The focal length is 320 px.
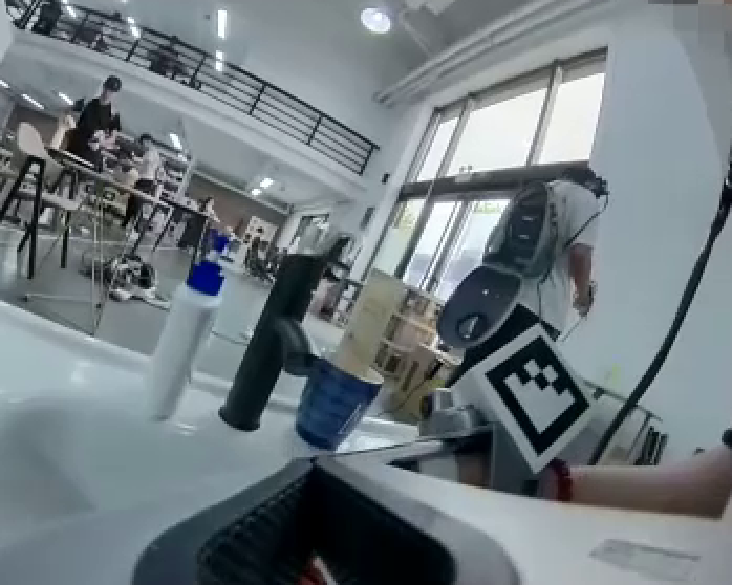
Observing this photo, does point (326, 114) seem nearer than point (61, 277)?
No

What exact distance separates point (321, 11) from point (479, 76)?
10.895 feet

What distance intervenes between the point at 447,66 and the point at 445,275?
3512mm

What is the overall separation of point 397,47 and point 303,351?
7150 millimetres

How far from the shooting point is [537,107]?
11.940 feet

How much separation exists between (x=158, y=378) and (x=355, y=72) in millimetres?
7211

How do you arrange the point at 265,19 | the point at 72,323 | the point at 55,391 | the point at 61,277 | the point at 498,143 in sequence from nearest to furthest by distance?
the point at 55,391 < the point at 72,323 < the point at 61,277 < the point at 498,143 < the point at 265,19

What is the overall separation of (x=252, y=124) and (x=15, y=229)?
14.487 feet

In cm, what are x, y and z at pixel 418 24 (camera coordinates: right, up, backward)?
(104.8, 444.5, -446.0)

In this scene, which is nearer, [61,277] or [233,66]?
[61,277]

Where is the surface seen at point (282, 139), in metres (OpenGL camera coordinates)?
(-1.465, 2.855, -5.388)

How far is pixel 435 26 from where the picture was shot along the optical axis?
174.65 inches

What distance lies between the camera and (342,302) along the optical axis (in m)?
5.274

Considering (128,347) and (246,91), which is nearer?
(128,347)

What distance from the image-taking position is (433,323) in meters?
3.067

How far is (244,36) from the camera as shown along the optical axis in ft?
15.893

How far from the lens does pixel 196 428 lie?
0.236 m

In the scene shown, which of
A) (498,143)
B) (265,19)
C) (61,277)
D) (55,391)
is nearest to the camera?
(55,391)

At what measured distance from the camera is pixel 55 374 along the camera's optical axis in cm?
18.3

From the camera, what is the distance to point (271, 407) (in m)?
0.337

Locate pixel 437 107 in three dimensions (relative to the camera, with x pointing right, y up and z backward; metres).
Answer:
(1.420, 3.426, -5.547)

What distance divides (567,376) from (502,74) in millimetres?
5458

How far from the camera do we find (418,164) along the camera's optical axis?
560.4cm
